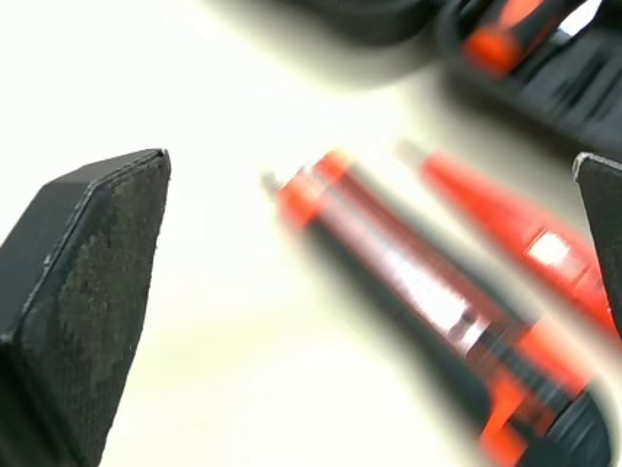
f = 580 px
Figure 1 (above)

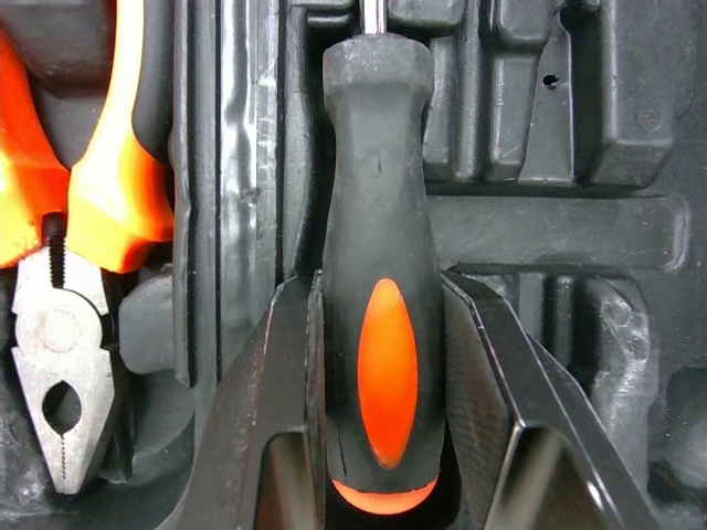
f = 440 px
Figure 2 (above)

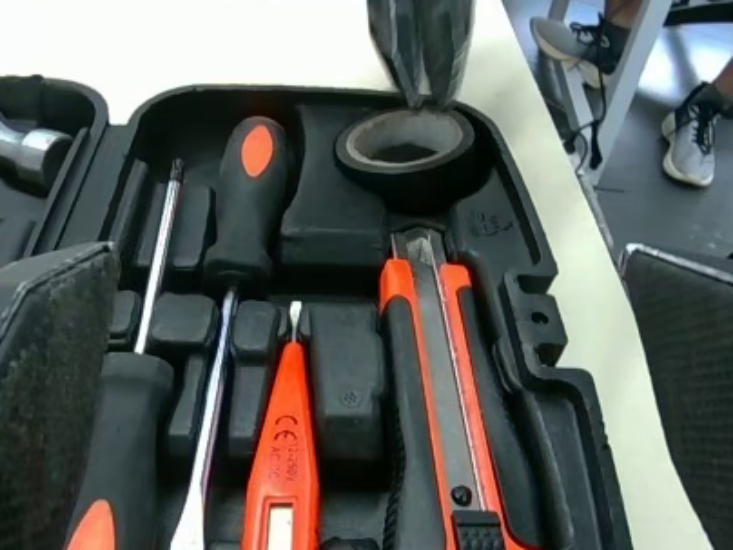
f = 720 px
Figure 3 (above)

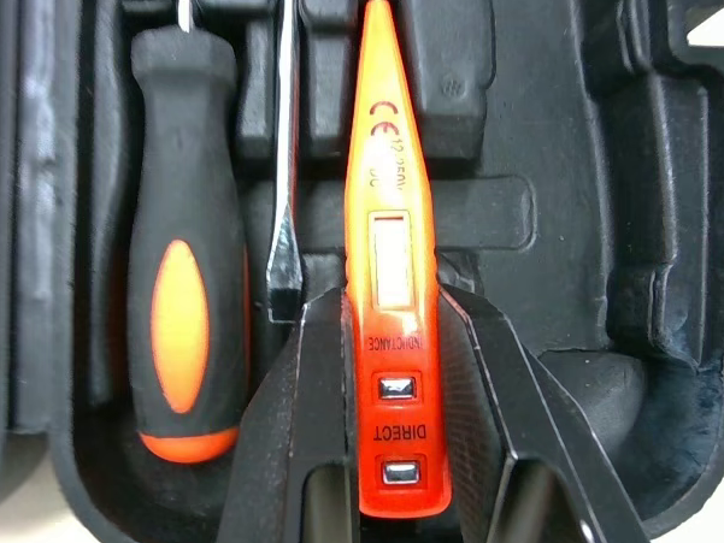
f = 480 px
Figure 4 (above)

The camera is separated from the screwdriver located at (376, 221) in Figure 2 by 8.5 centimetres.
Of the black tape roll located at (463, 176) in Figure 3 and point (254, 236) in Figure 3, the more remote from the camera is the black tape roll located at (463, 176) in Figure 3.
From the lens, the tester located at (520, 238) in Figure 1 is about 20.8 centimetres away.
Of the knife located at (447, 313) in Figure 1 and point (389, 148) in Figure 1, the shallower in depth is the knife located at (447, 313) in Figure 1.
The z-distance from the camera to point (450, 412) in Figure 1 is 18.5 centimetres.
